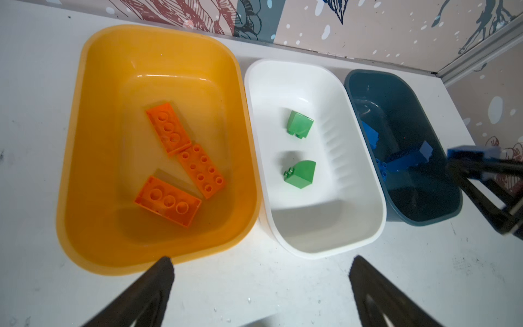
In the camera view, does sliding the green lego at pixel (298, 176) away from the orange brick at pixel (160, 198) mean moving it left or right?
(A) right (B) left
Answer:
A
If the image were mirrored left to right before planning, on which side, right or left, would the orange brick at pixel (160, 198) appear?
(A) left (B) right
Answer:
B
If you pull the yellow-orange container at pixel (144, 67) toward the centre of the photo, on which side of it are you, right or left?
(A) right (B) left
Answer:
A
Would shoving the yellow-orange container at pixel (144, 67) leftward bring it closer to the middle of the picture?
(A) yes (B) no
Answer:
B
